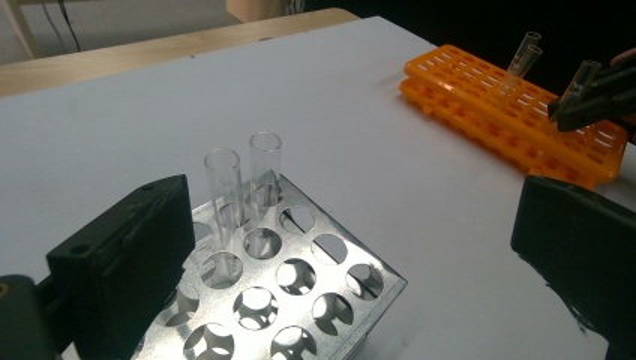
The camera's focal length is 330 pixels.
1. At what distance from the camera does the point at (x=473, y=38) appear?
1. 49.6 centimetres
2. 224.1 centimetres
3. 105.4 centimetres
3.
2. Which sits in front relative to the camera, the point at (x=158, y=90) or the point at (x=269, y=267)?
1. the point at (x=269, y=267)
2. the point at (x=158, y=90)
1.
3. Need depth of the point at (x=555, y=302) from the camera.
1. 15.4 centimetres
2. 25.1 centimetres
2.
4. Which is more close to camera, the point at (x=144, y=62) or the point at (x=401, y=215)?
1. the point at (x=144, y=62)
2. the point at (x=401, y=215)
2.
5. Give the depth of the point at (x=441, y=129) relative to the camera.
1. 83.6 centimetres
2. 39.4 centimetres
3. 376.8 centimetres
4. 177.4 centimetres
2.
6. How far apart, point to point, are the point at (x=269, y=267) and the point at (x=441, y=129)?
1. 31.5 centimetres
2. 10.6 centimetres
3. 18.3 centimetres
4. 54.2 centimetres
1.
